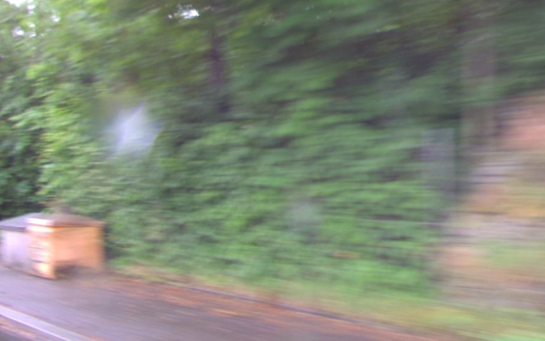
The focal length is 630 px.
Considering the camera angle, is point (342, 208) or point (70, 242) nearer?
point (342, 208)

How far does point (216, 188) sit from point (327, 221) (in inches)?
80.0

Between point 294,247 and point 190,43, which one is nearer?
point 294,247

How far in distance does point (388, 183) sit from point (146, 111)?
17.0 ft

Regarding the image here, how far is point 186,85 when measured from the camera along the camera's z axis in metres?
9.51

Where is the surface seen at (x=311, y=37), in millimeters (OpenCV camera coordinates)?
(431, -1367, 6683)

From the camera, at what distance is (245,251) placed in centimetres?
769

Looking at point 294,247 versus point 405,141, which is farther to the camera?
point 294,247

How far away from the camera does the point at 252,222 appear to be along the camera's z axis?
25.9ft

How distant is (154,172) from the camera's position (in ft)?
30.1

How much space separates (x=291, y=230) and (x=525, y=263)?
2.95 meters

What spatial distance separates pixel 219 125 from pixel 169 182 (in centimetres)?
114

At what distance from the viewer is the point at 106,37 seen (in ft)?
35.2

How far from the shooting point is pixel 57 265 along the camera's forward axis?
9.35 m

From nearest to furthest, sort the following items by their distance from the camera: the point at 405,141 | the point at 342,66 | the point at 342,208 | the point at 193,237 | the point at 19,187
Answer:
the point at 405,141
the point at 342,66
the point at 342,208
the point at 193,237
the point at 19,187

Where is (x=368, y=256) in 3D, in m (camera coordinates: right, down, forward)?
(0.98, 0.85, 6.32)

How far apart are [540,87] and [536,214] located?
172cm

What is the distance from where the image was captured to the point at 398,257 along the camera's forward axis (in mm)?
6100

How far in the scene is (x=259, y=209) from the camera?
25.3 feet

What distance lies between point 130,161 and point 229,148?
8.03 ft

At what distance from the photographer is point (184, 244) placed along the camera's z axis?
29.0ft

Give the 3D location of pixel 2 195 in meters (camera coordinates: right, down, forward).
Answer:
(-6.23, 0.58, 15.92)

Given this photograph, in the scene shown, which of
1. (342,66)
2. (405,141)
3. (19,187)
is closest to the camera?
(405,141)
